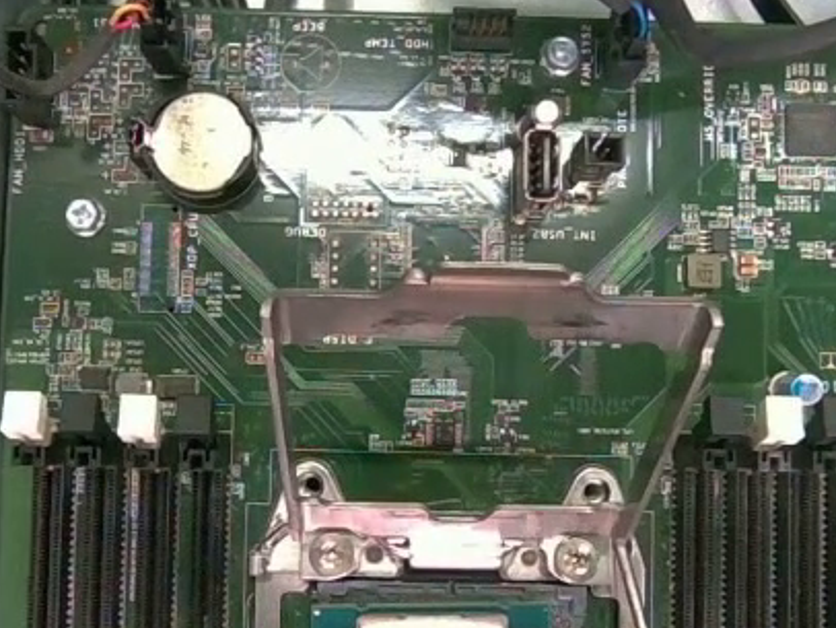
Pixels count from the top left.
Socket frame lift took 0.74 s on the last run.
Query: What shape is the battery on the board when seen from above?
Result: It's round, like a coin.
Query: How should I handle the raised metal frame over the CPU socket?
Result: Move it gently on its hinge without forcing it, and keep it from dropping onto the CPU.
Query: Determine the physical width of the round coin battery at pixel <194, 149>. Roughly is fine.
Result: Approx. 1 inch
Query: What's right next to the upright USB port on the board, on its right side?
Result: A small black connector sits just to the right of the USB port.
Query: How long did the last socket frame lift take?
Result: 0.74 s
